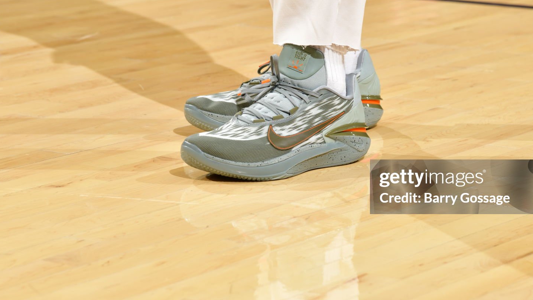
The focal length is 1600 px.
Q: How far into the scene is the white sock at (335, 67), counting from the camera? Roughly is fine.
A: 8 ft
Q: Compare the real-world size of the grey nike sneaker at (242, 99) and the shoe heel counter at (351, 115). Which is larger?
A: the grey nike sneaker
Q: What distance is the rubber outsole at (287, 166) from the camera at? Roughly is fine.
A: 8 ft
